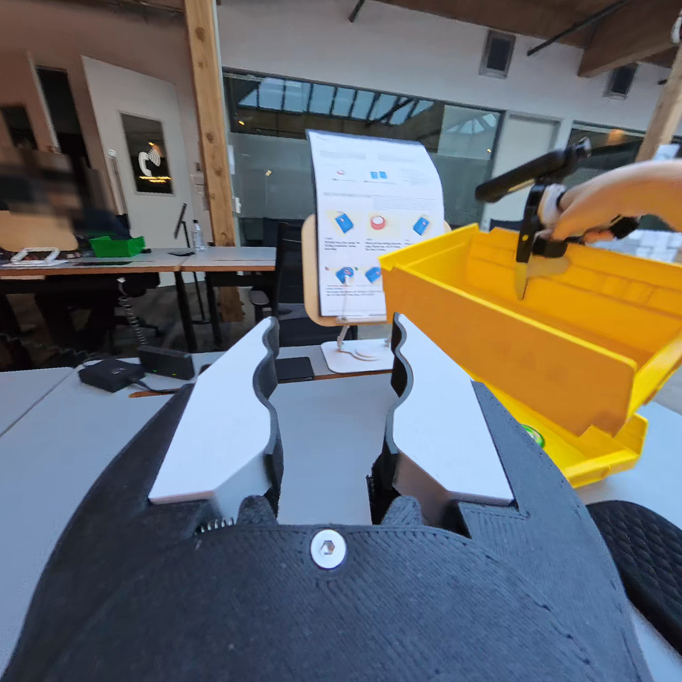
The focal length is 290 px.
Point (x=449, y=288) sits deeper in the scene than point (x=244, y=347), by 0.7 feet.
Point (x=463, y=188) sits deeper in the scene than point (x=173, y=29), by 3.8 feet.
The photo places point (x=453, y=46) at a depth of 12.0 feet.
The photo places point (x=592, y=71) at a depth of 13.2 feet.
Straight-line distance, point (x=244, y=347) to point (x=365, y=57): 15.4 feet.
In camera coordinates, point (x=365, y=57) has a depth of 11.3 feet.
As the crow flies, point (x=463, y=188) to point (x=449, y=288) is 16.5 feet.
